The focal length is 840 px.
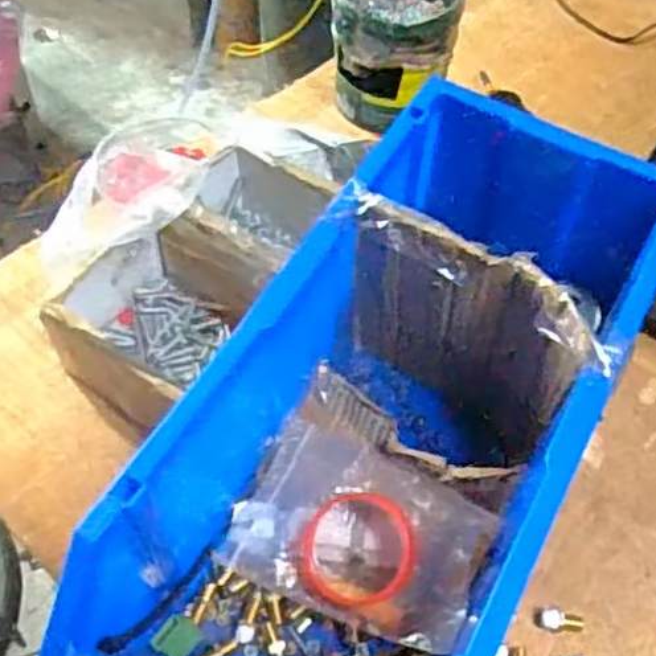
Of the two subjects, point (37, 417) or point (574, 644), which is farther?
point (37, 417)

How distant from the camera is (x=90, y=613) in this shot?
0.429 meters

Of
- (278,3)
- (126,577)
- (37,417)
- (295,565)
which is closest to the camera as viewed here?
(126,577)

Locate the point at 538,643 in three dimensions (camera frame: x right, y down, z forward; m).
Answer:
(0.137, 0.205, 0.536)

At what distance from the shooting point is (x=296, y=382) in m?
0.559

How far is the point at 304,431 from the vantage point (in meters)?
0.570

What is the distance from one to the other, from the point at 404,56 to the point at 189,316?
0.981 ft

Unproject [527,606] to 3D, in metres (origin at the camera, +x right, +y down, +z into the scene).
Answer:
(0.133, 0.186, 0.552)

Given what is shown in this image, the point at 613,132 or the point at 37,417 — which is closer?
the point at 37,417

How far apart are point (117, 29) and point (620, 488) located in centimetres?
167.1

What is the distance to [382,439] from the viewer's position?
541mm

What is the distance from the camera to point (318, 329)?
55.1cm

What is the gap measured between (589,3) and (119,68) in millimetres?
1421

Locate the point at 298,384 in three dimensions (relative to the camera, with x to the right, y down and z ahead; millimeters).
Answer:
(-20, 37, 563)

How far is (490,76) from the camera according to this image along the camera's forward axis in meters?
0.843

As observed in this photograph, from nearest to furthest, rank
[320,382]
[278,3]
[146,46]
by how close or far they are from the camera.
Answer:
[320,382] → [278,3] → [146,46]

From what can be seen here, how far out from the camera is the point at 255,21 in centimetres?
177.3

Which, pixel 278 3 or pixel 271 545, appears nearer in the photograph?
pixel 271 545

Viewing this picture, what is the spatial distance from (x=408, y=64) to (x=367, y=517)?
0.415m

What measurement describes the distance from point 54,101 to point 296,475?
1576 mm

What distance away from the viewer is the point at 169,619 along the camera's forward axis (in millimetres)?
523

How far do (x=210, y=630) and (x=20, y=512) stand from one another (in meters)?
0.162

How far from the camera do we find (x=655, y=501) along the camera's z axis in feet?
1.962
